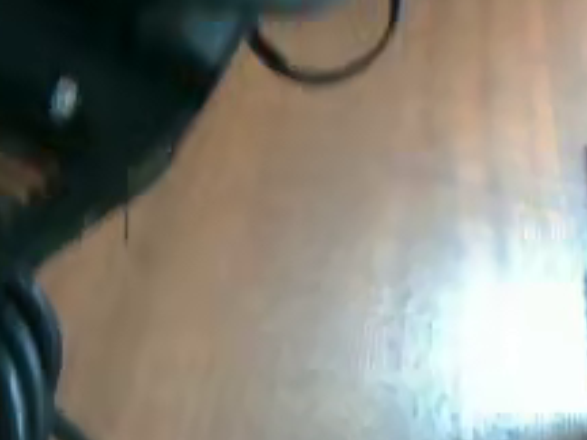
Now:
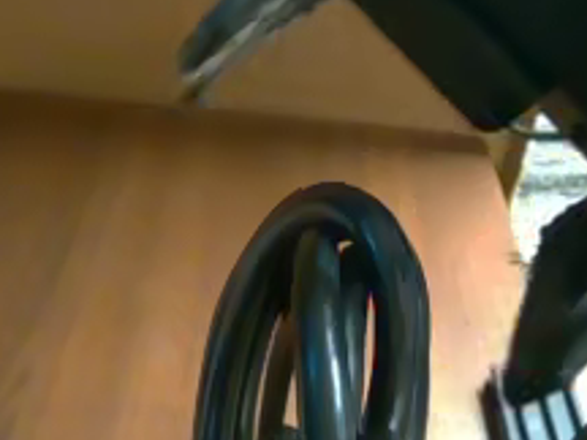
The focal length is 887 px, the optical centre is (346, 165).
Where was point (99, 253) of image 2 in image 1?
out of view
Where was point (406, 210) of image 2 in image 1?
out of view
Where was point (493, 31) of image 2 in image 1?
moved
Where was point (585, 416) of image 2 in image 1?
out of view
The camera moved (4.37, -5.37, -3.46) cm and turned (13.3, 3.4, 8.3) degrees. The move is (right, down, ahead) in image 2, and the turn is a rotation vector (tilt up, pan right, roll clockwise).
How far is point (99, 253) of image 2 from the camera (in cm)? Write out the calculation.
Match in image 1: out of view, so can't triangulate
Depth ≈ 70.8 cm
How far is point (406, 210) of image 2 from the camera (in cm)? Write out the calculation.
Match in image 1: out of view, so can't triangulate
Depth ≈ 81.5 cm
